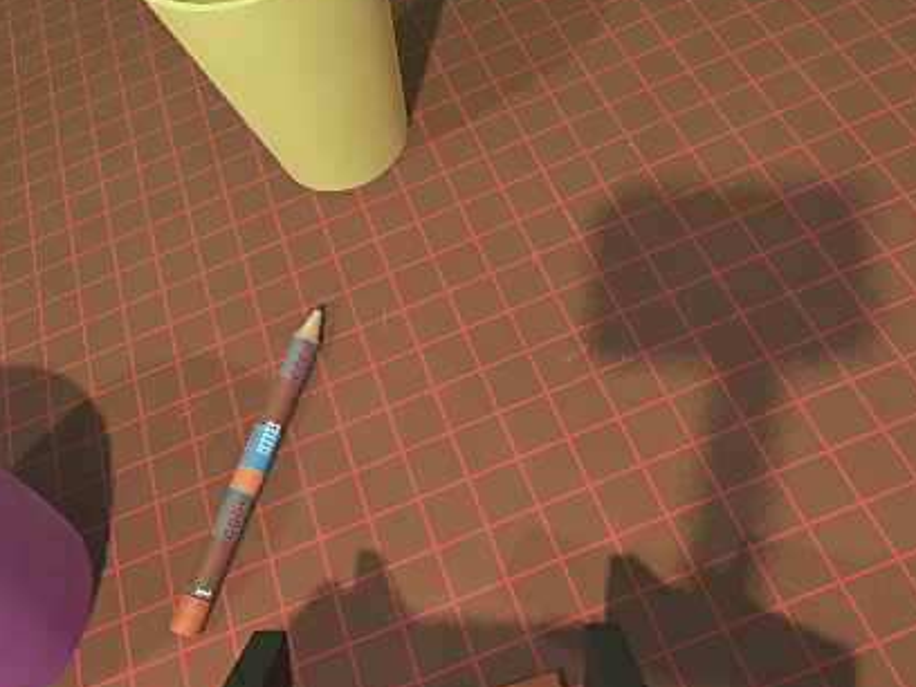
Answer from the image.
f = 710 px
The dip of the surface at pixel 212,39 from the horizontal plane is 82°.
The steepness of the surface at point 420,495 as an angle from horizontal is 0°.
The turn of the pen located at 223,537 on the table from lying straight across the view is 72°.
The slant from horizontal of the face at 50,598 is 79°.
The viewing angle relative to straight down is 29°.
